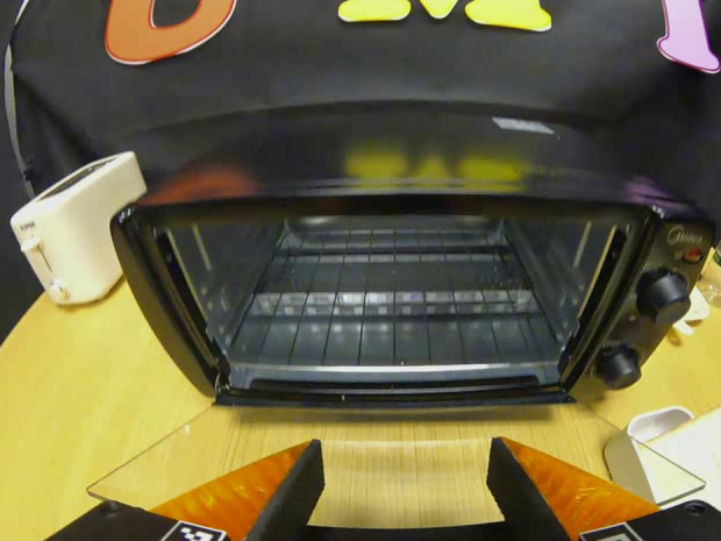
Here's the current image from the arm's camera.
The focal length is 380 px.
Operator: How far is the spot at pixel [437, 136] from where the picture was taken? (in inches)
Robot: 9.1
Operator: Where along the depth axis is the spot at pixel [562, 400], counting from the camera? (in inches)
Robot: 8.8
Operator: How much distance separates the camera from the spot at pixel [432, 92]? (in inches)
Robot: 19.5
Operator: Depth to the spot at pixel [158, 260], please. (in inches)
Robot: 7.0
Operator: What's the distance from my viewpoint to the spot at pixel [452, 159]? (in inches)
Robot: 7.2
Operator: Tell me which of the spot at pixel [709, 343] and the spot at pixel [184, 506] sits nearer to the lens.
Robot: spot at pixel [184, 506]
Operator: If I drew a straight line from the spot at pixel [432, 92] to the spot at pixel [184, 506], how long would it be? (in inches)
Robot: 23.1
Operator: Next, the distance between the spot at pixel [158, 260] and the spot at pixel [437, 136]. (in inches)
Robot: 7.5
